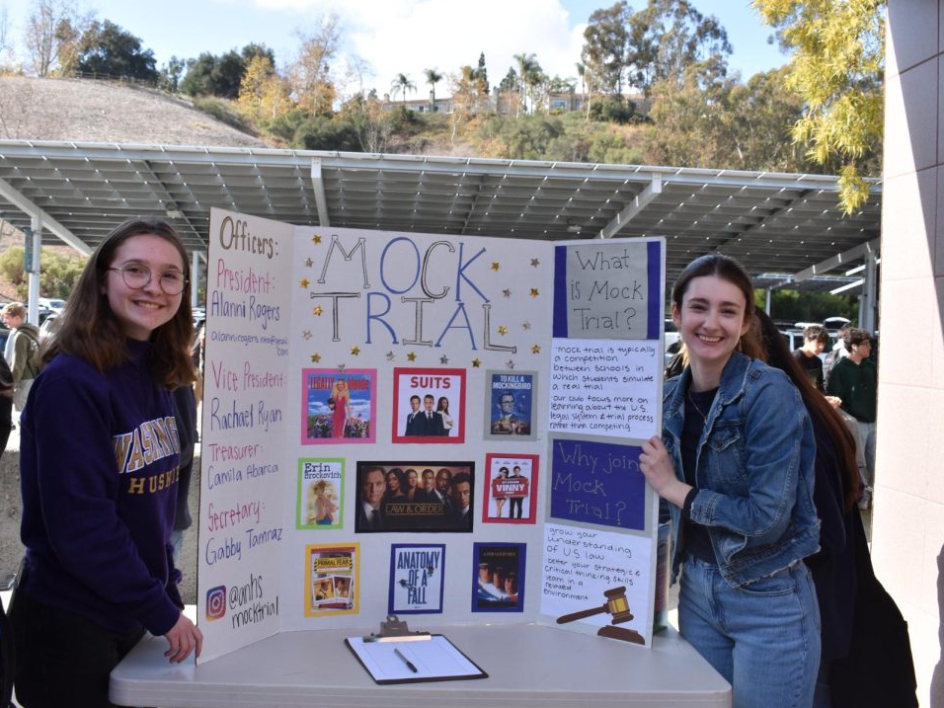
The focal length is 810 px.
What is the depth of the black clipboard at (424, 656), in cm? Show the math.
Opposite edges: (345, 640), (486, 677)
True span ≈ 36.5 cm
Span in pixels = √((486 - 345)² + (677 - 640)²) = 146 px
Depth = focal length · true span / span in pixels = 810 · 36.5 / 146 = 202.5 cm
